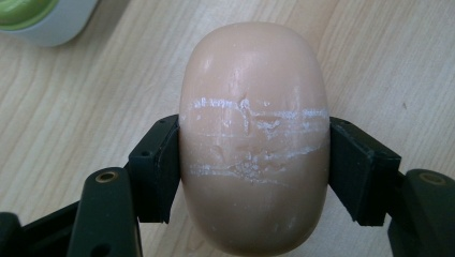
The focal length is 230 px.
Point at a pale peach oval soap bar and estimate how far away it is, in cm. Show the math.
Location: (254, 139)
Edge pixels: (179, 139), (328, 139)
Span in pixels = 328 - 179 = 149 px
Real span ~ 5.4 cm
Distance from the camera = focal length * real span / span in pixels = 230 * 5.4 / 149 = 8.3 cm
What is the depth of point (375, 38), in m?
0.120
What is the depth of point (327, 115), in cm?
8.6
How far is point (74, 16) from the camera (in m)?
0.108
